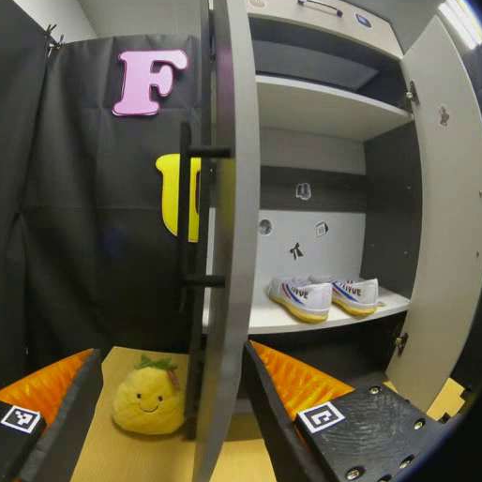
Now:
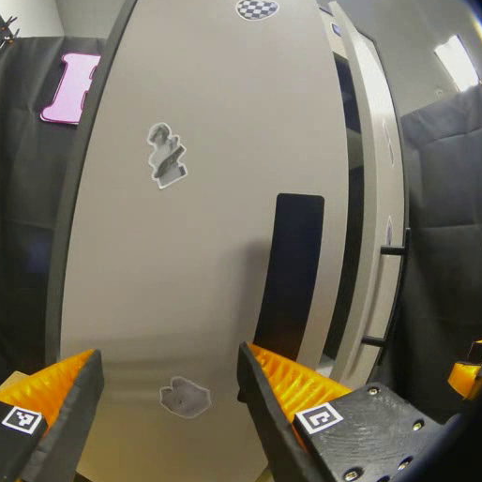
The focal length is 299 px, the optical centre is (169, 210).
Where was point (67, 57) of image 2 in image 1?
[123, 55]
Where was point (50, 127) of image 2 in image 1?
[125, 120]
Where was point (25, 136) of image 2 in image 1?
[102, 131]
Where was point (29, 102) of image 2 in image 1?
[98, 101]
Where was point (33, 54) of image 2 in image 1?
[87, 57]
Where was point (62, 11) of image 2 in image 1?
[89, 14]
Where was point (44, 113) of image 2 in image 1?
[116, 109]
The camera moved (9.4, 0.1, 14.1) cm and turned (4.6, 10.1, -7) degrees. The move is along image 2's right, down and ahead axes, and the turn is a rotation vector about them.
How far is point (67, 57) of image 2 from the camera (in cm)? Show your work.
In image 1: (123, 55)
Lens distortion: too large to triangulate
Estimated depth ≈ 109.4 cm
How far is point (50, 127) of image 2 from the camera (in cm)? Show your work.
In image 1: (125, 120)
Lens distortion: too large to triangulate
Estimated depth ≈ 109.3 cm
